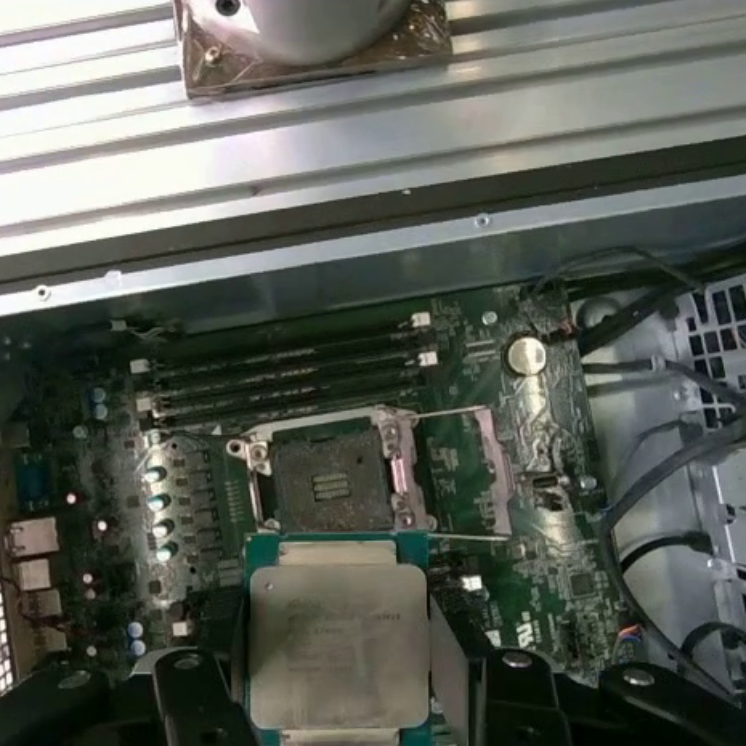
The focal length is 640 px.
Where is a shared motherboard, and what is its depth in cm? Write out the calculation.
Location: (421, 414)
Endpoints: (9, 531), (597, 479)
Size in pixels = √((597 - 9)² + (531 - 479)²) = 590 px
Physical size ≈ 30.1 cm
Distance = focal length × physical size / size in pixels = 640 × 30.1 / 590 = 32.7 cm
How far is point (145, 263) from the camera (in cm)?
19.8
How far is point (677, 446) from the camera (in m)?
0.348
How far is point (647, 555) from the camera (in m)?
0.344
